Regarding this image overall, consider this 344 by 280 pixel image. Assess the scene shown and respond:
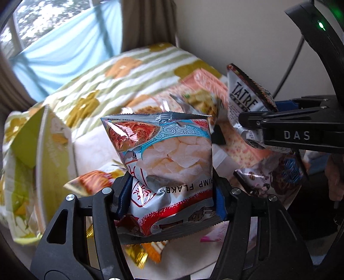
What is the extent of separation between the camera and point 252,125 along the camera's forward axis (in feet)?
0.388

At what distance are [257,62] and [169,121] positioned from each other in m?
0.743

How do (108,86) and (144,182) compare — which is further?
(108,86)

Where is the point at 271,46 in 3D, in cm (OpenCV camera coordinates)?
(48.7, -41.9, 41.1)

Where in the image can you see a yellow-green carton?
(43, 155)

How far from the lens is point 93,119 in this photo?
580 mm

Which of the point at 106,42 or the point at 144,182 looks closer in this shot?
the point at 144,182

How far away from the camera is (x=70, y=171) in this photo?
8.79 inches

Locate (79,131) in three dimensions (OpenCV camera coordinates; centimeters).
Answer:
(-46.7, 0.0, 55.4)

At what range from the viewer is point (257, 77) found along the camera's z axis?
1.982 feet

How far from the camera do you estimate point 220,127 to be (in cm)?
29.1

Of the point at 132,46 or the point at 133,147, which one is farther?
the point at 132,46

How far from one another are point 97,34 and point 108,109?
100.5cm

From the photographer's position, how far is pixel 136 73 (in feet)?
2.544

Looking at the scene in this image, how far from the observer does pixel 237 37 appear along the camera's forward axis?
0.563 m

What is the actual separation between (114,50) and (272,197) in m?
1.569

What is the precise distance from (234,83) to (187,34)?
1131 mm

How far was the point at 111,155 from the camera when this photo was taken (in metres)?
0.275
